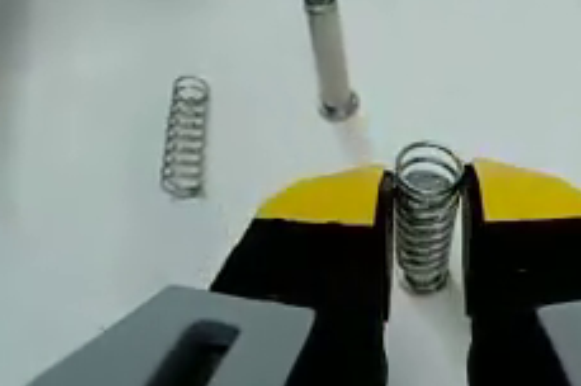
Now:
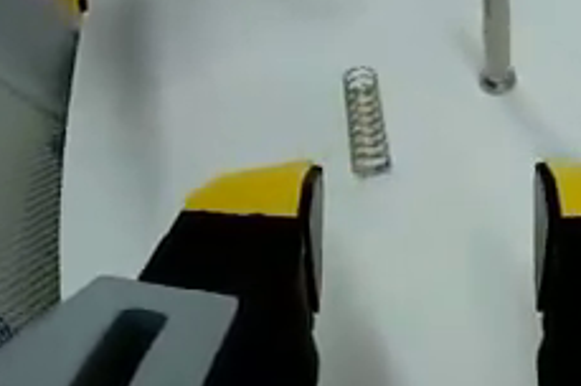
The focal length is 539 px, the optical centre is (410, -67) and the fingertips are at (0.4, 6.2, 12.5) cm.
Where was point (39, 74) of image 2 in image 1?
out of view
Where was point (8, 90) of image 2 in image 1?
out of view
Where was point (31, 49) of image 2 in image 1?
out of view
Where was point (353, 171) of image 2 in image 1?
[164, 191]
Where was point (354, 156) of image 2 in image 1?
[164, 174]
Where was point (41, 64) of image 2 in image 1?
out of view
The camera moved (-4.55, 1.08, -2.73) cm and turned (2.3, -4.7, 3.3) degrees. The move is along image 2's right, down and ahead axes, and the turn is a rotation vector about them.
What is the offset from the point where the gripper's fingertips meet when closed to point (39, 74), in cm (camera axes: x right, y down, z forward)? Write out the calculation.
Match in image 1: out of view, so can't triangulate
Depth by eye ≈ 25.2 cm
Right of the camera ≈ -21.7 cm
Down from the camera ≈ 8.3 cm
From the fingertips = (right, down, depth) - fingertips = (-21.7, 8.3, 25.2) - (0.4, 6.2, 12.5) = (-22.1, 2.1, 12.7) cm
Between the fingers? no
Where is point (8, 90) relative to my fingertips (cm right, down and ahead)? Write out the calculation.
Match in image 1: out of view, so can't triangulate
Depth by eye ≈ 22.2 cm
Right of the camera ≈ -21.7 cm
Down from the camera ≈ 8.5 cm
From the fingertips = (right, down, depth) - fingertips = (-21.7, 8.5, 22.2) - (0.4, 6.2, 12.5) = (-22.1, 2.3, 9.7) cm
Between the fingers? no
